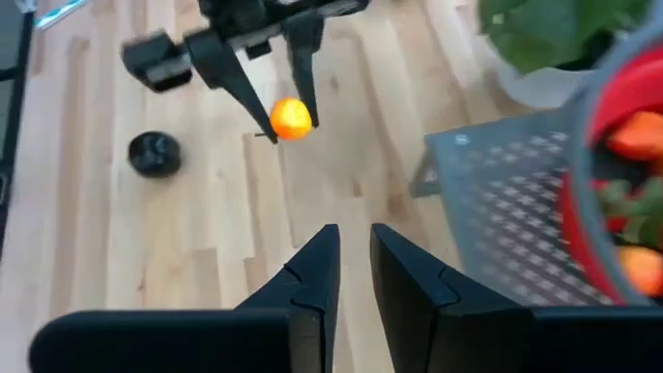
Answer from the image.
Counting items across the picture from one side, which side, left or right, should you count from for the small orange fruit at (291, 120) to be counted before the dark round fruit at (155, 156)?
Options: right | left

right

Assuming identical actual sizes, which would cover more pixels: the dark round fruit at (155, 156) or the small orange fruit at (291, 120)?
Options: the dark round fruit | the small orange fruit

the small orange fruit

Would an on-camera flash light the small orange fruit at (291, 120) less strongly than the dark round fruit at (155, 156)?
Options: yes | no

no

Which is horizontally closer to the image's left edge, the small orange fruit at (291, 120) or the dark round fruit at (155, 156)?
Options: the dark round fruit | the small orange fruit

the dark round fruit

